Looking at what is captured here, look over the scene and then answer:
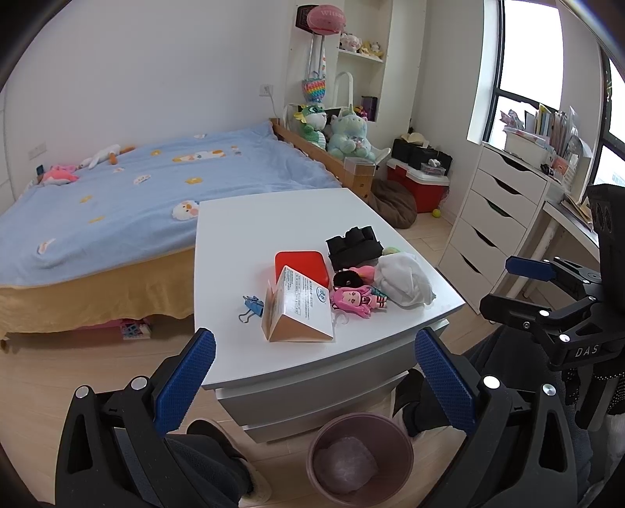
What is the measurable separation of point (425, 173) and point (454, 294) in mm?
1445

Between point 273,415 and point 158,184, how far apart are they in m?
0.854

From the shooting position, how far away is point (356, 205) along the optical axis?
0.495m

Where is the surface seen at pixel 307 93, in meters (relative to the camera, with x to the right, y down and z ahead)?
(-0.048, -1.009, 1.154)

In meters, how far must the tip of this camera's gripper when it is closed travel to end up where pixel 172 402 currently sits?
0.085

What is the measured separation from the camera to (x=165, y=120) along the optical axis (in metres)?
1.098

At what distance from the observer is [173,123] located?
3.733 feet

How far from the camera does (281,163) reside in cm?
84.9

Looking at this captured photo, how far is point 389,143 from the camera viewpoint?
1.620 meters

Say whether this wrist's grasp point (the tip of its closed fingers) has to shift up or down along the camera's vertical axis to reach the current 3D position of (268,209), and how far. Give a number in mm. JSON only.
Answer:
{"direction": "up", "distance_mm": 140}

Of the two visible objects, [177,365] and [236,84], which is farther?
[236,84]

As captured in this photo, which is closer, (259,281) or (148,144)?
(259,281)

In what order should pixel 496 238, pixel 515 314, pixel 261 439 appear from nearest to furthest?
pixel 515 314, pixel 261 439, pixel 496 238

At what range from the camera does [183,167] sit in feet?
2.886

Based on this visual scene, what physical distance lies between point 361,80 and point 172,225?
1645 millimetres

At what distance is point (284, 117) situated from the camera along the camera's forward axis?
121.3cm

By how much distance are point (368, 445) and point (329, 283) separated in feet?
1.598

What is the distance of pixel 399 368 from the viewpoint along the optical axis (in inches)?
14.90

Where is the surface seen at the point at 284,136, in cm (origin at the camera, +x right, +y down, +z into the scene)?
(-16.4, -69.4, 116.0)

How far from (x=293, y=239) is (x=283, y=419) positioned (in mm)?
305

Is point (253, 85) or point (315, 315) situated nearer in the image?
point (315, 315)

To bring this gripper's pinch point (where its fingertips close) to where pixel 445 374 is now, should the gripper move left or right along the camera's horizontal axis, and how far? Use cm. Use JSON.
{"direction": "right", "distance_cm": 5.0}

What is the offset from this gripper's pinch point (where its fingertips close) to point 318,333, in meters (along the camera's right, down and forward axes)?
(0.004, 0.030, 0.094)

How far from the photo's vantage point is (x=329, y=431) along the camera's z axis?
1.359 feet

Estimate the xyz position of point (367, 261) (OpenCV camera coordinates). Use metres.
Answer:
(0.077, -0.005, 0.346)

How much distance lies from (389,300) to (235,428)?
22.08 inches

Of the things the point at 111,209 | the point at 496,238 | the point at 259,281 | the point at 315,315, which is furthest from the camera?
the point at 496,238
